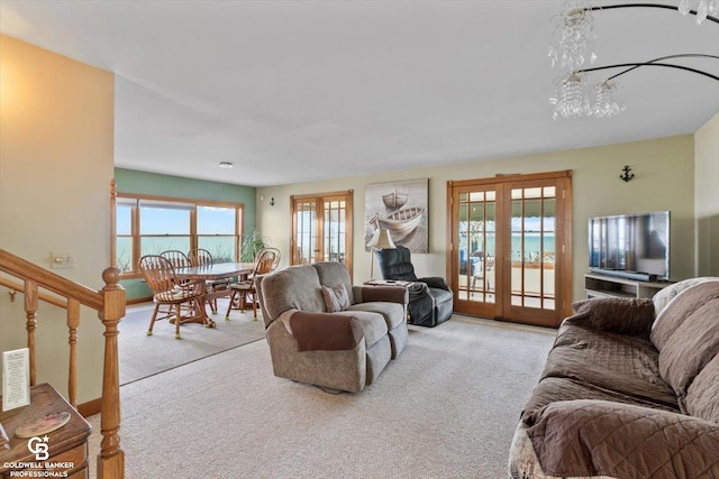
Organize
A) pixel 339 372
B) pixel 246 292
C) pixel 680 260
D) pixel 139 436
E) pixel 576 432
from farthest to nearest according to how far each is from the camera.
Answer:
pixel 246 292
pixel 680 260
pixel 339 372
pixel 139 436
pixel 576 432

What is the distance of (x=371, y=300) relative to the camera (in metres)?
3.80

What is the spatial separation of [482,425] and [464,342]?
5.74 feet

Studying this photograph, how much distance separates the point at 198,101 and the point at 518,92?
2.68 metres

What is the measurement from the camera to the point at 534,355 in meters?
3.51

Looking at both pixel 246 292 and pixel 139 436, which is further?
pixel 246 292

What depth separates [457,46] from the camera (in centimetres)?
208

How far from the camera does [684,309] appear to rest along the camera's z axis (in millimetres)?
2016

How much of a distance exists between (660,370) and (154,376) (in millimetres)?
3671

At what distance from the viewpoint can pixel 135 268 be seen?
6102 mm

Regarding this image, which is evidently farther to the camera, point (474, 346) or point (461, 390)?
point (474, 346)

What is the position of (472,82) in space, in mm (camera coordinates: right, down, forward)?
(851, -1185, 2553)

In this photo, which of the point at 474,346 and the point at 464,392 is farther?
the point at 474,346

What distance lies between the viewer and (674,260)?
381cm

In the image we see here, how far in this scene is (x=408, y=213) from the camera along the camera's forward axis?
5797 mm

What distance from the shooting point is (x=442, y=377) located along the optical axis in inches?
116

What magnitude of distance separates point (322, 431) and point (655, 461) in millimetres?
1722

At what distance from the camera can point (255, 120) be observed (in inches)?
134

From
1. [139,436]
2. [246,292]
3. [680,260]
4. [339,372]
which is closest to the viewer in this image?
[139,436]

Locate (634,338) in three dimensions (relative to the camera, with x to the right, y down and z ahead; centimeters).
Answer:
(198, 71, 244)

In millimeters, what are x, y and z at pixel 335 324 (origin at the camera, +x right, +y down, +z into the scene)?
(-183, 648, 2572)

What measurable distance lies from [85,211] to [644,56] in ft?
12.8

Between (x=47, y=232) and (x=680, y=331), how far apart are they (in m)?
3.87
